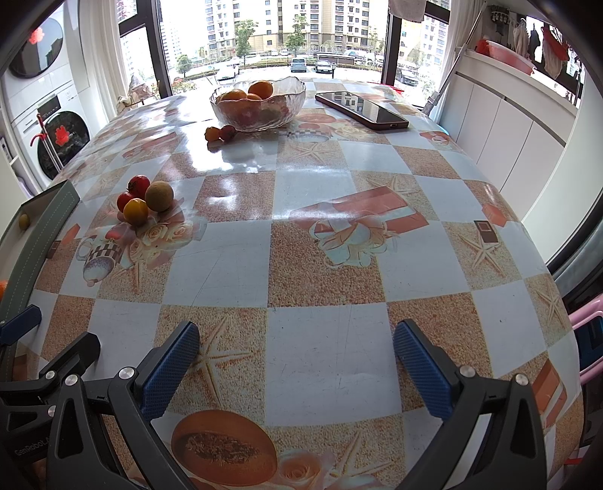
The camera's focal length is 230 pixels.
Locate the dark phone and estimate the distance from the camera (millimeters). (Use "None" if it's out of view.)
(362, 110), 281 millimetres
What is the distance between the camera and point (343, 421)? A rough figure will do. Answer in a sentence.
The camera sees point (343, 421) at a depth of 87 millimetres.
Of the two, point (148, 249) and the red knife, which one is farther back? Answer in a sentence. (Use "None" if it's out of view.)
None
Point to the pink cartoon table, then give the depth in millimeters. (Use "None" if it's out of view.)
None
